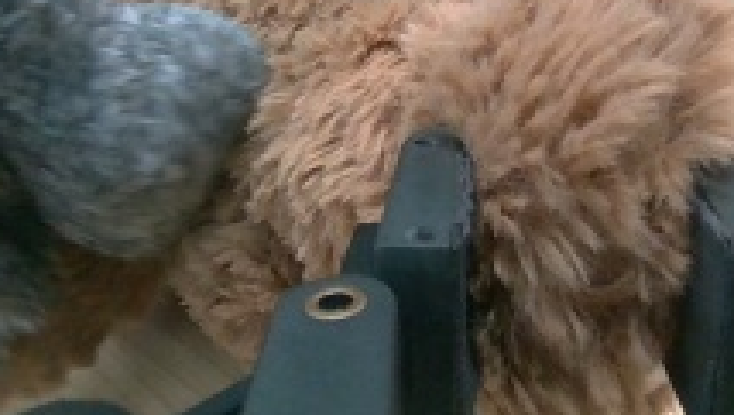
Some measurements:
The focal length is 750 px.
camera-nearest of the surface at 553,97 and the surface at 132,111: The surface at 553,97.
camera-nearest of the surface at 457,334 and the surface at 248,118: The surface at 457,334.
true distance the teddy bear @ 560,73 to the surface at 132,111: 10.0cm.
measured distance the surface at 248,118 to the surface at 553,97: 9.3cm.
